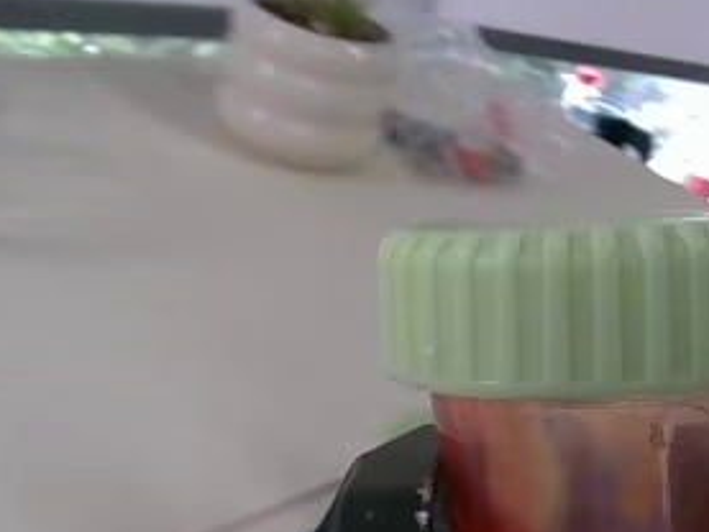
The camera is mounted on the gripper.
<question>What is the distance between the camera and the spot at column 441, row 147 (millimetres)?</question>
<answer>The depth of the spot at column 441, row 147 is 686 mm.</answer>
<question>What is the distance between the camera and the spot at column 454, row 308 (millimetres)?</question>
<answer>The depth of the spot at column 454, row 308 is 77 mm.</answer>
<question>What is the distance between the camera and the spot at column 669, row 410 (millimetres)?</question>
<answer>The depth of the spot at column 669, row 410 is 75 mm.</answer>
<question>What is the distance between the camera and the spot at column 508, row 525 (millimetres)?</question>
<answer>The depth of the spot at column 508, row 525 is 80 mm.</answer>
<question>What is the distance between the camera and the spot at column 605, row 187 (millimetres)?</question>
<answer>The depth of the spot at column 605, row 187 is 746 mm.</answer>
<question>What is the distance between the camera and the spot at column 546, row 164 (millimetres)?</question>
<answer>The depth of the spot at column 546, row 164 is 755 mm.</answer>
